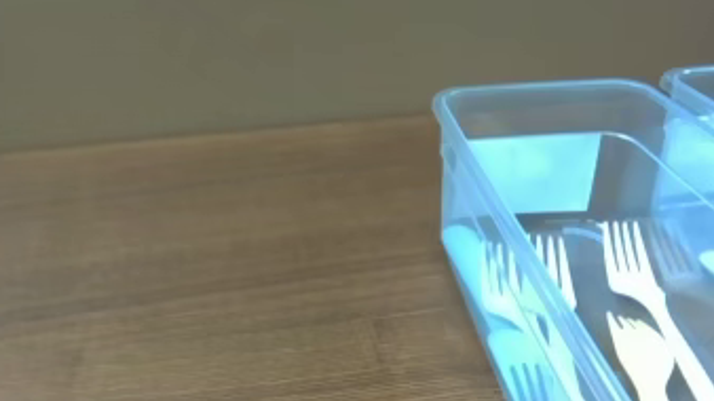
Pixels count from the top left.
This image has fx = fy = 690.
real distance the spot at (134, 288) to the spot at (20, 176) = 21 cm
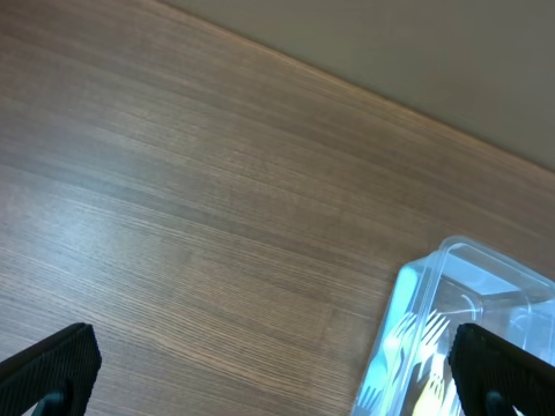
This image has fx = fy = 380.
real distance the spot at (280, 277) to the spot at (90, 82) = 31 cm
